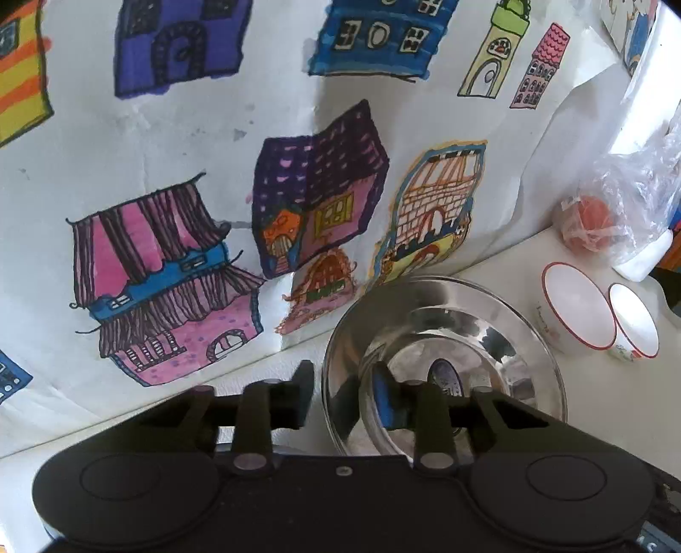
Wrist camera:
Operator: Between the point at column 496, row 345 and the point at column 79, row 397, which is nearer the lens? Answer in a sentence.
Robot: From the camera's viewpoint, the closer of the point at column 79, row 397 and the point at column 496, row 345 is the point at column 79, row 397.
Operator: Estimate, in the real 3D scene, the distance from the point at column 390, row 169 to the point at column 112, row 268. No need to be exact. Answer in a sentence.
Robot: Going straight from the point at column 390, row 169 to the point at column 112, row 268 covers 11 cm.
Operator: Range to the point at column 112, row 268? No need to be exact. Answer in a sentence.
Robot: The distance between the lens and the point at column 112, row 268 is 8 cm.
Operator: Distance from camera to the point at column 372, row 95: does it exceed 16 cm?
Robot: No
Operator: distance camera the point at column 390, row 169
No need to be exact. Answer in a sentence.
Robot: The point at column 390, row 169 has a depth from the camera of 12 cm.
